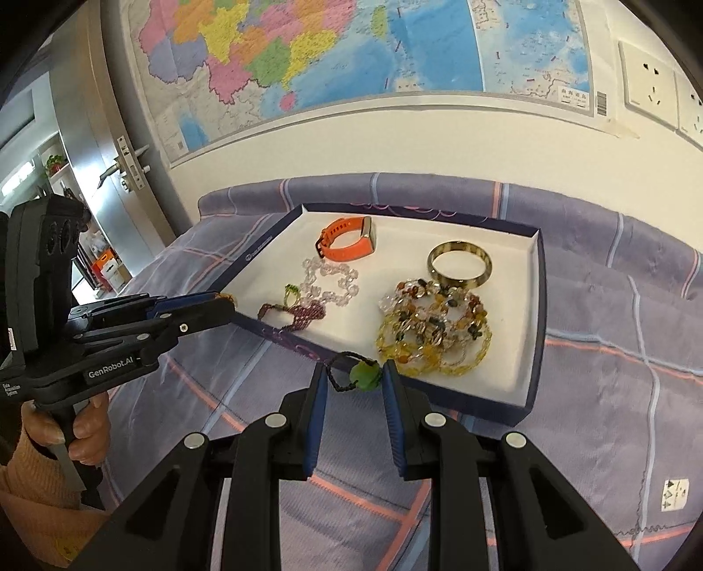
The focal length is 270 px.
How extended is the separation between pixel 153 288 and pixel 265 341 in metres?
0.283

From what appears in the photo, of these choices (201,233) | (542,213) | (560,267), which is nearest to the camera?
(560,267)

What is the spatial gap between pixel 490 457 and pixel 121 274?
3332 millimetres

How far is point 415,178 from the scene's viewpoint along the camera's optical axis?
1.034 ft

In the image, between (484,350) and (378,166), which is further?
(378,166)

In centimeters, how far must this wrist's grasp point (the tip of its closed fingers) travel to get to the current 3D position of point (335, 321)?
10.1

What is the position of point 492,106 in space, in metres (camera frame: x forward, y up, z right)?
(0.210, 0.219, 0.156)

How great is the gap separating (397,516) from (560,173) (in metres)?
0.363

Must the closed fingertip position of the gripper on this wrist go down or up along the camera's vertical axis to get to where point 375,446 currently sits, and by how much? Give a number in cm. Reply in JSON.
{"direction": "down", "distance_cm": 5.2}

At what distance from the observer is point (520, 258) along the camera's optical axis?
227mm

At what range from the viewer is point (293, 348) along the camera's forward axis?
20.9cm

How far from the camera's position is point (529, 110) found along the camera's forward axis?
0.623 feet

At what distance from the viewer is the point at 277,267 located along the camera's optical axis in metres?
0.300

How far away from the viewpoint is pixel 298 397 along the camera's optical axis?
0.094m

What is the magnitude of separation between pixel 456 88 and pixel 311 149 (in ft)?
0.778

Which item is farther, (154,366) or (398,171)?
(398,171)

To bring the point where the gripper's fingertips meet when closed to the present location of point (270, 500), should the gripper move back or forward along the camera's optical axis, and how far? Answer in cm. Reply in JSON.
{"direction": "back", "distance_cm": 8.0}

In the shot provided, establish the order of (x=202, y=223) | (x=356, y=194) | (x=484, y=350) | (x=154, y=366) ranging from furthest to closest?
(x=202, y=223)
(x=356, y=194)
(x=484, y=350)
(x=154, y=366)

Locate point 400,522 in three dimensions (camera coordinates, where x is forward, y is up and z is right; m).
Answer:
(0.113, -0.122, 0.027)

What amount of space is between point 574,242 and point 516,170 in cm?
11.1

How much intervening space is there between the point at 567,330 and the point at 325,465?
0.206 metres

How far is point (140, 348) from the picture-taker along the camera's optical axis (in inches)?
3.94

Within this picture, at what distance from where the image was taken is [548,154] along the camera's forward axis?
0.213 meters

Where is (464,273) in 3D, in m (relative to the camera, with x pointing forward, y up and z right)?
(0.230, 0.027, 0.101)

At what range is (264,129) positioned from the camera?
370 mm

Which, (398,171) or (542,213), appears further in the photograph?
(398,171)

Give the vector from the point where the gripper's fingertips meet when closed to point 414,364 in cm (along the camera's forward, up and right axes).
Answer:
(4.7, -0.5, 4.0)
